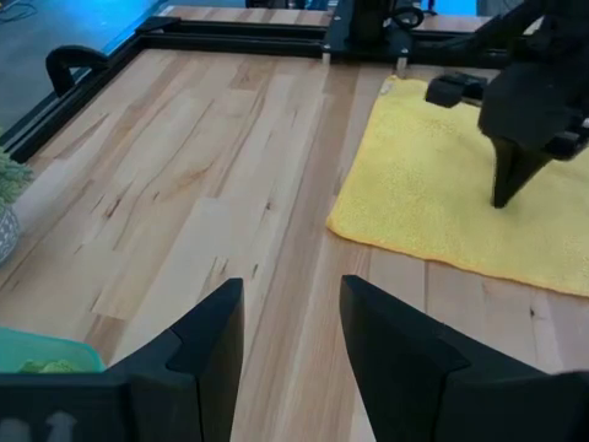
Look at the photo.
[request] if the hand moves 400 mm straight ahead, does it still fall short of the yellow towel at pixel (558,243)
Yes or no?
[reply] no
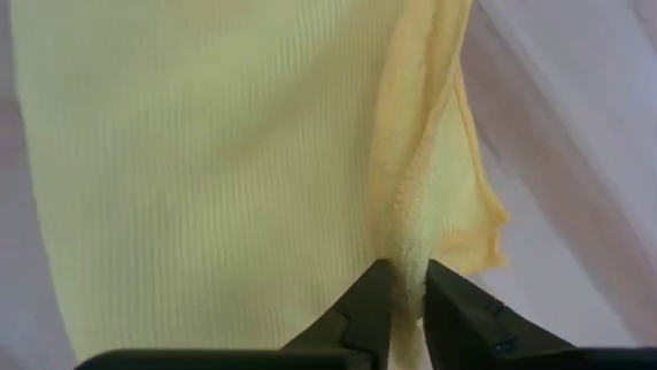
[request] if the hand moves 20 mm straight ahead, does it still fall short of the yellow cloth at pixel (250,130)
Yes or no?
[reply] yes
